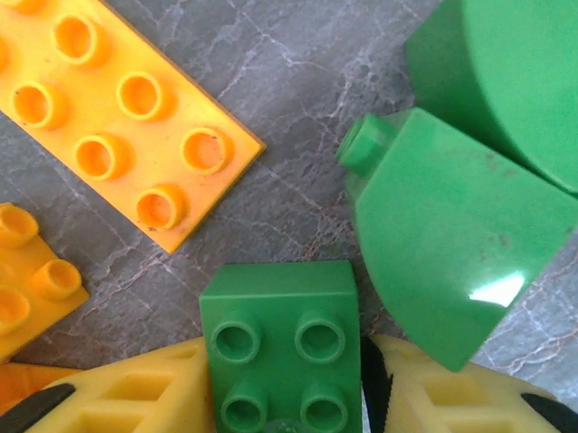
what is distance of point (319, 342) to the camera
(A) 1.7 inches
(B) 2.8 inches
(B) 2.8 inches
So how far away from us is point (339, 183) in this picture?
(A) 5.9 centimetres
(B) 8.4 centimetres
(B) 8.4 centimetres
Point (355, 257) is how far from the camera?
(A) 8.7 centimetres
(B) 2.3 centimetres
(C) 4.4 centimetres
(A) 8.7 centimetres
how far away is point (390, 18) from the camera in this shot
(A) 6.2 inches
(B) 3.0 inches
(B) 3.0 inches
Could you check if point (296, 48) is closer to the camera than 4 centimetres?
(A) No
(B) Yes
(A) No
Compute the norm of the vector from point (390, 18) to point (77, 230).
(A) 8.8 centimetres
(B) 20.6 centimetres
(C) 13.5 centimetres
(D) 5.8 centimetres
(A) 8.8 centimetres
